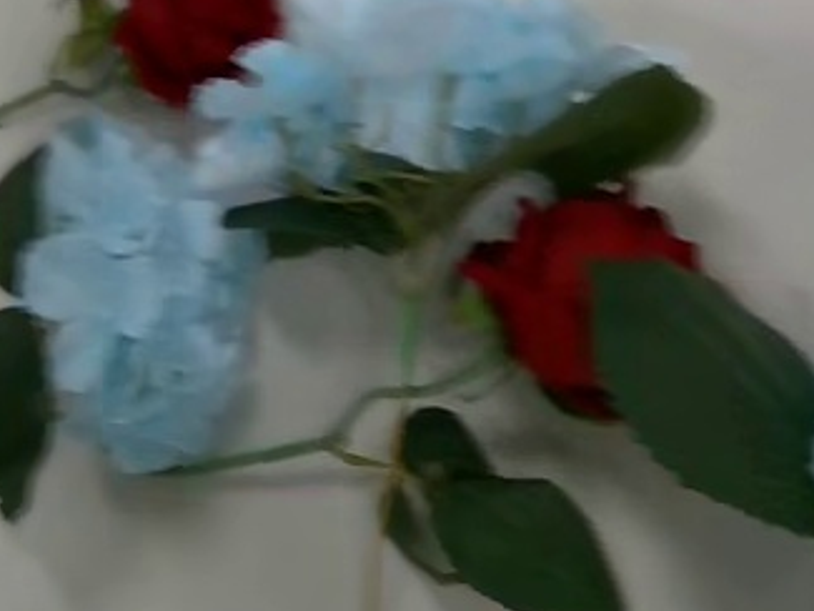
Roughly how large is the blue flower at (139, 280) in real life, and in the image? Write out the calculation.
Real span ≈ 14.1 cm
Endpoints: (102, 450), (169, 149)
Span in pixels = √((169 - 102)² + (450 - 149)²) = 308 px
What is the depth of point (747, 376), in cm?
25.8
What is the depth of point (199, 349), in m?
0.402
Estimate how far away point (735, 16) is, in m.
0.366
